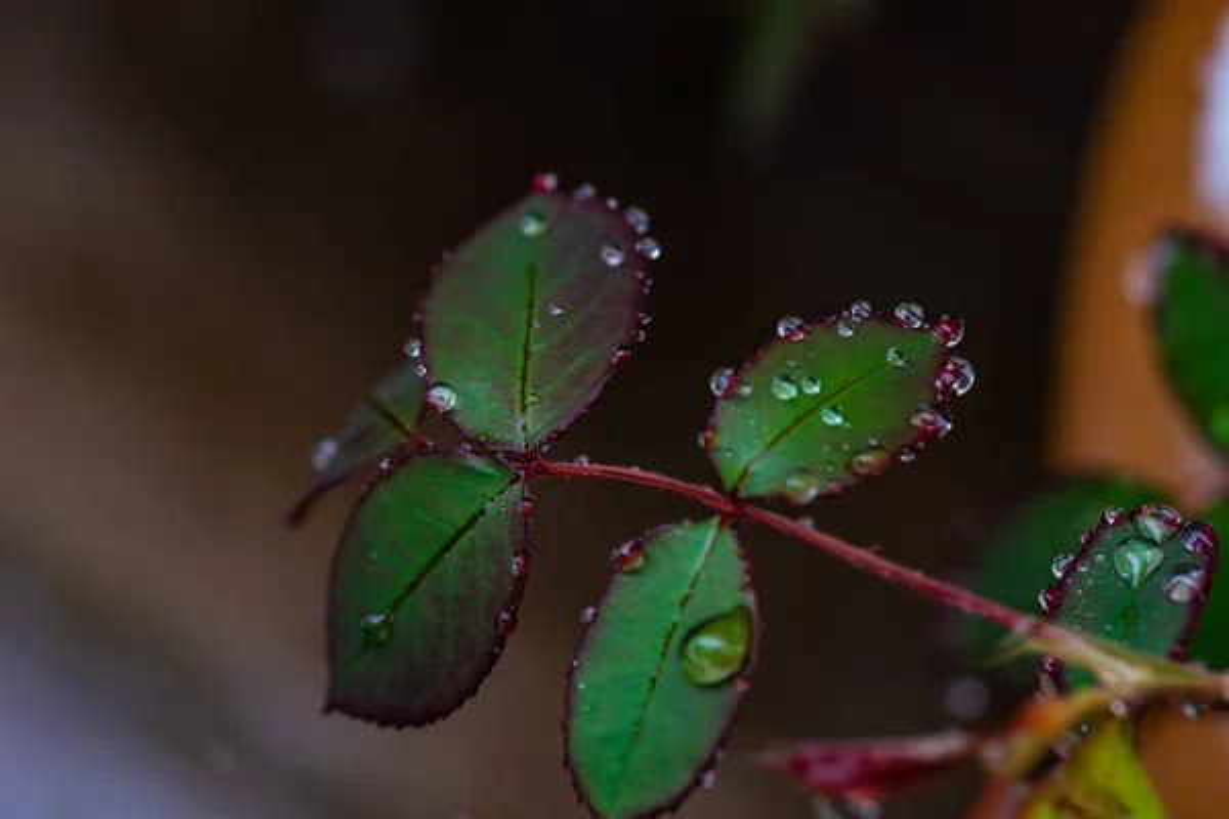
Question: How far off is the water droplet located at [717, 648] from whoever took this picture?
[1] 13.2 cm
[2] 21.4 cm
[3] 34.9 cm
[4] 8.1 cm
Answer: [1]

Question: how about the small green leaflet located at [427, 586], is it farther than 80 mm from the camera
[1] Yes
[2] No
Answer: [1]

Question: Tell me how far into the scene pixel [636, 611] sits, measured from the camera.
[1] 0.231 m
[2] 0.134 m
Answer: [2]

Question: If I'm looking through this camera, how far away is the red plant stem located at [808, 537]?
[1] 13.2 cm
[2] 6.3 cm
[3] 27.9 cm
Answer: [1]

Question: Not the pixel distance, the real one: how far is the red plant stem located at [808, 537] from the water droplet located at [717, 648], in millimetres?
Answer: 10 mm

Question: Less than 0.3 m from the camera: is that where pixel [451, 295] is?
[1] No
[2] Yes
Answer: [2]

